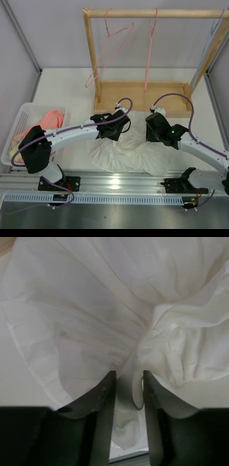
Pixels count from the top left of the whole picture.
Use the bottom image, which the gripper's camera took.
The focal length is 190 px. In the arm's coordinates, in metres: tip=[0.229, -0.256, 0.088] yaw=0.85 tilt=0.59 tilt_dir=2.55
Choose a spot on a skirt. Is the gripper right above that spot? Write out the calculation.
Skirt: at (97, 308)
Where the gripper would land: (129, 374)
Offset right in the image ≈ -0.037 m
Offset up in the image ≈ 0.049 m
Image right, in the arm's axes = (cos(yaw), sin(yaw)) = (cos(0.85), sin(0.85)) = (0.660, 0.751)
Image up, in the arm's axes = (-sin(yaw), cos(yaw)) = (-0.751, 0.660)
Move = offset right · image right + offset up · image up = -0.037 · (0.660, 0.751) + 0.049 · (-0.751, 0.660) = (-0.061, 0.005) m
Goal = tip + move = (0.229, -0.256) + (-0.061, 0.005) = (0.168, -0.251) m
Distance to move = √((-0.061)² + 0.005²) = 0.061 m
Lined up (within 0.02 m)? 0.061 ≥ 0.02, so no
